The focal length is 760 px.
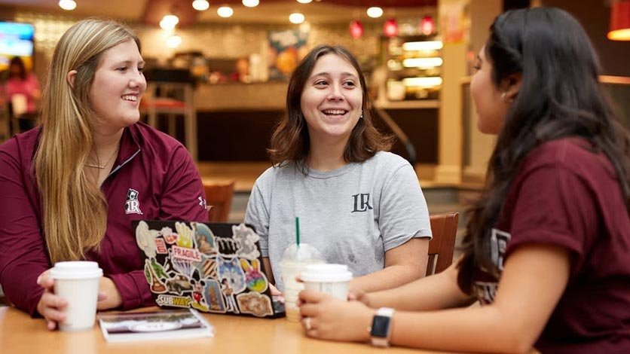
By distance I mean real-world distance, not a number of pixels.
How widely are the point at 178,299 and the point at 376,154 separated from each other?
791 mm

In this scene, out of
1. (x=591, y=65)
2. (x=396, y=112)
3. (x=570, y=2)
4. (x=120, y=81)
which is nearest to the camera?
(x=591, y=65)

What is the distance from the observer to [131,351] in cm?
130

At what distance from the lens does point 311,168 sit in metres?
2.18

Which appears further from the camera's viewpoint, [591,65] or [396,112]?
[396,112]

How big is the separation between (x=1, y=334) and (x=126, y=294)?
0.93 ft

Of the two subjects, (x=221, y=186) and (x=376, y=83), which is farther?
(x=376, y=83)

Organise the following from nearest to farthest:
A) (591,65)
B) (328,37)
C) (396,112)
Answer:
1. (591,65)
2. (396,112)
3. (328,37)

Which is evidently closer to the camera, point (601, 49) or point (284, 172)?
point (284, 172)

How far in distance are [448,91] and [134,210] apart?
8.24m

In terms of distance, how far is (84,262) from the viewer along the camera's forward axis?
147 cm

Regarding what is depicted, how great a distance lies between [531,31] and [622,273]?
17.7 inches

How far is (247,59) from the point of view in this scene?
47.1 ft

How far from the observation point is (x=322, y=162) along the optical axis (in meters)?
2.17

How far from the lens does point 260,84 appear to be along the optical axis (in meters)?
12.9

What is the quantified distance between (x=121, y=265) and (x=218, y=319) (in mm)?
475

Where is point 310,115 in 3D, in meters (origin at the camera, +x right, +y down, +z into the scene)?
(-0.01, -0.17, 2.14)

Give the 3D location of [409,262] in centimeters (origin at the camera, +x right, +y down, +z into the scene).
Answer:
(25, 22, 200)

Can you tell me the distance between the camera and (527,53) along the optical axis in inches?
53.3

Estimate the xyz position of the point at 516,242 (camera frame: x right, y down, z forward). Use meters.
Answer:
(0.33, 0.11, 1.24)

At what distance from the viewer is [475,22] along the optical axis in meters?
9.38

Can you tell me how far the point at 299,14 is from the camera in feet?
44.2

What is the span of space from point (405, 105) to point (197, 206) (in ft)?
32.1
